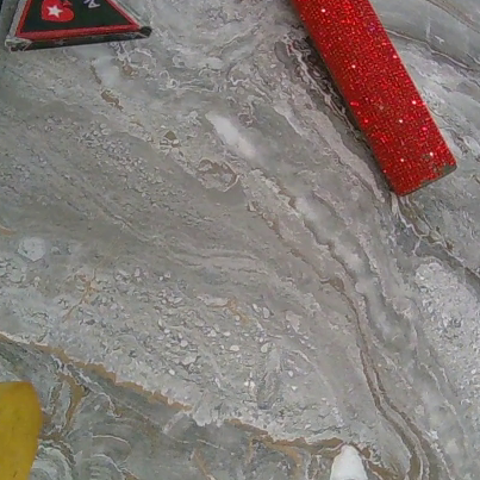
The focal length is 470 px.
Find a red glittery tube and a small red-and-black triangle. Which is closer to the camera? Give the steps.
Red glittery tube: pixel (336, 12), depth: about 26.5 cm
Small red-and-black triangle: pixel (66, 10), depth: about 22.4 cm
Depths: 22.4 < 26.5
Closer to the camera: small red-and-black triangle
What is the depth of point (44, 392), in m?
0.183
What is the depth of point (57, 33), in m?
0.219
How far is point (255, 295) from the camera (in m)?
0.232
